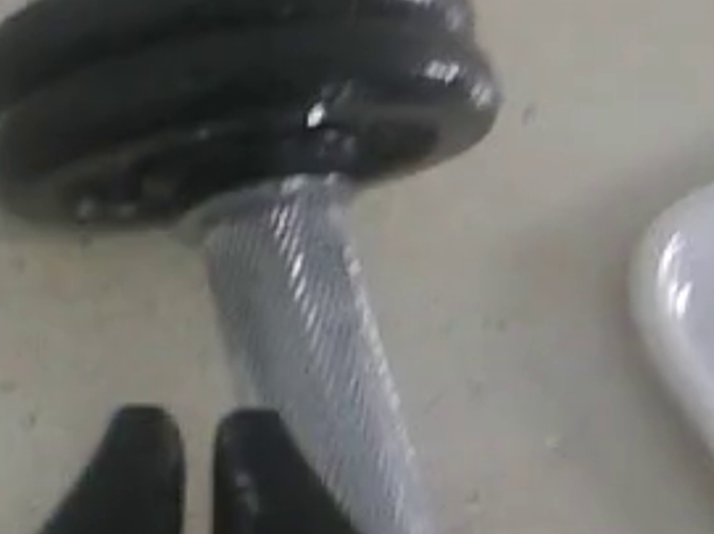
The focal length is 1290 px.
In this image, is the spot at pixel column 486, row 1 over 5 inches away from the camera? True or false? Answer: true
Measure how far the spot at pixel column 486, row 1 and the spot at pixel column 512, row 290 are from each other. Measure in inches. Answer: 2.9 inches
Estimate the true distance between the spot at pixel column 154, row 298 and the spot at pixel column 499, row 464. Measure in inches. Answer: 2.9 inches
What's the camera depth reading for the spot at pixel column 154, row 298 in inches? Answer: 9.7 inches
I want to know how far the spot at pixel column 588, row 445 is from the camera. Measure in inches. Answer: 10.5 inches
